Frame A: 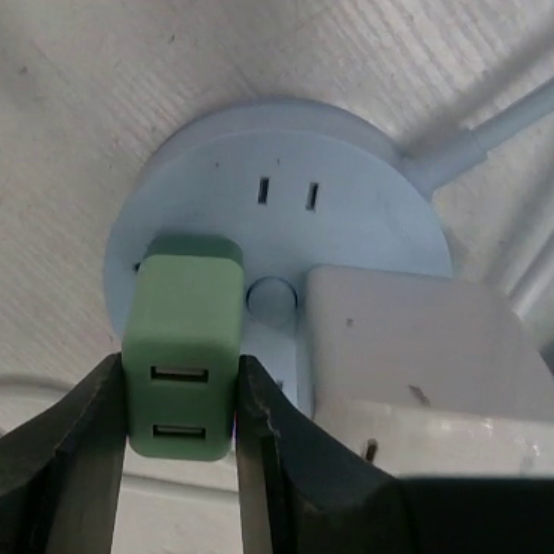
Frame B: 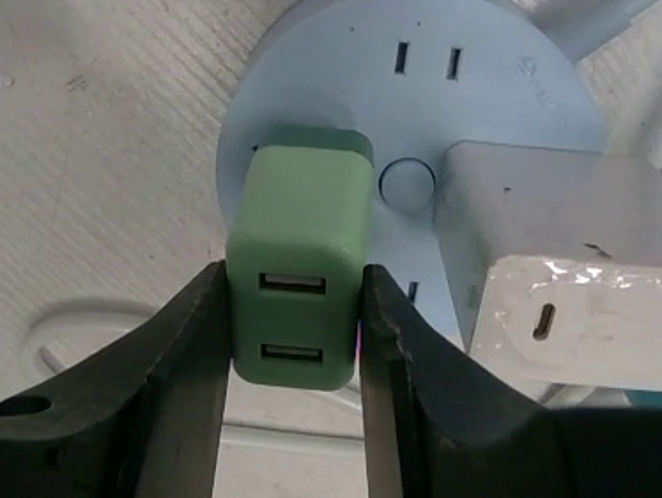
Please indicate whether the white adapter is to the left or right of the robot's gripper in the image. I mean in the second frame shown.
right
